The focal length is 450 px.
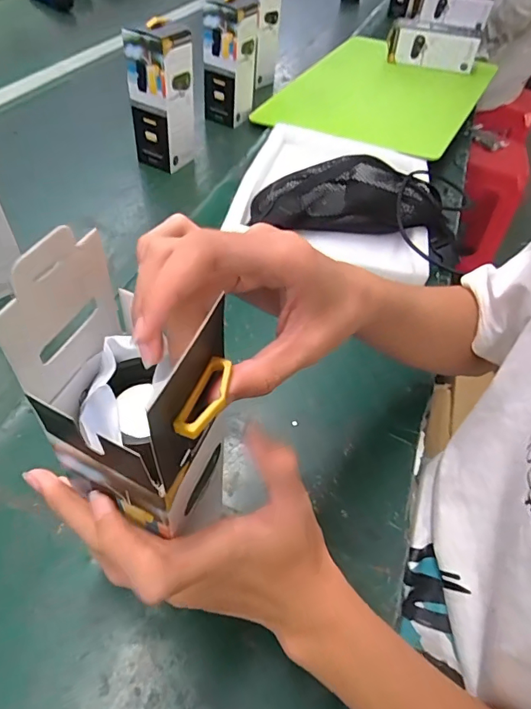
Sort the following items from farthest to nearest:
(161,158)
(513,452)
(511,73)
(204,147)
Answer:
1. (511,73)
2. (204,147)
3. (161,158)
4. (513,452)

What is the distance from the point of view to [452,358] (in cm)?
43.6

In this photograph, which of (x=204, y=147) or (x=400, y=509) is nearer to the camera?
(x=400, y=509)

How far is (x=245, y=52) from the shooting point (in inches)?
33.47

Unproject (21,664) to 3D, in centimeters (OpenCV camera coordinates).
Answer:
(-17.4, 22.1, 32.1)

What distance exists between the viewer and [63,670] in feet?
1.06

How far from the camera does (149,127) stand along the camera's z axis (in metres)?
0.74

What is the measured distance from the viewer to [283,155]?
32.48 inches

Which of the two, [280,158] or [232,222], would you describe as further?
[280,158]

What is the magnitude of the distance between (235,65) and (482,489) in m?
0.84

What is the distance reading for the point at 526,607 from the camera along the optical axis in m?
0.28

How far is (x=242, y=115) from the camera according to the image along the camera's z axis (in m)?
0.93

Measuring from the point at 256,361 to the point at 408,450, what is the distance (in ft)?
1.01

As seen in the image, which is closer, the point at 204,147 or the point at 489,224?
the point at 204,147

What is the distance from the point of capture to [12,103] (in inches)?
35.55

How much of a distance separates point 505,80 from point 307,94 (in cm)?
128.2

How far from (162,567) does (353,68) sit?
1.29m

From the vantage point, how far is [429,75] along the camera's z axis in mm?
1151

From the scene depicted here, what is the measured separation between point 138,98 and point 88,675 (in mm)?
756

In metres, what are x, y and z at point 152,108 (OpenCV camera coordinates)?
(-0.179, -0.391, 0.711)

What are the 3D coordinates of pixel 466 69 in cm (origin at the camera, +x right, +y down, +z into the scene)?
(50.8, -72.1, 113.0)

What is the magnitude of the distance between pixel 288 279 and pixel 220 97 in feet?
2.77

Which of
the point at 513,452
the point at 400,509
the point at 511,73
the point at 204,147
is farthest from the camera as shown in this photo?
the point at 511,73
